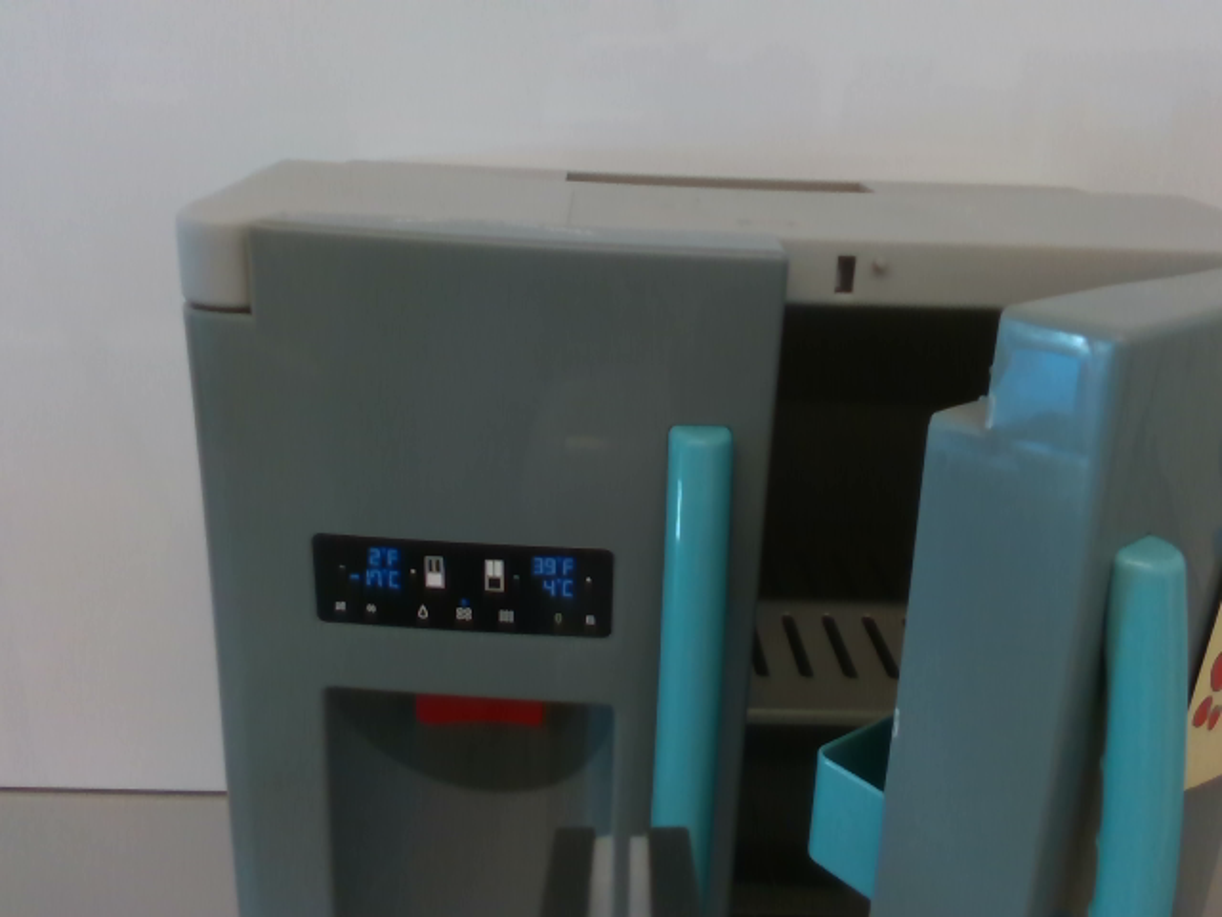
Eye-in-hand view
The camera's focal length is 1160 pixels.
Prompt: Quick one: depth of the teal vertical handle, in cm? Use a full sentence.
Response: From the lens, the teal vertical handle is about 26.7 centimeters away.

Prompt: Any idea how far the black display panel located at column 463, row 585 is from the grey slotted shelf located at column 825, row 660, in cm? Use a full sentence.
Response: The real-world distance between the black display panel and the grey slotted shelf located at column 825, row 660 is approximately 18.2 centimeters.

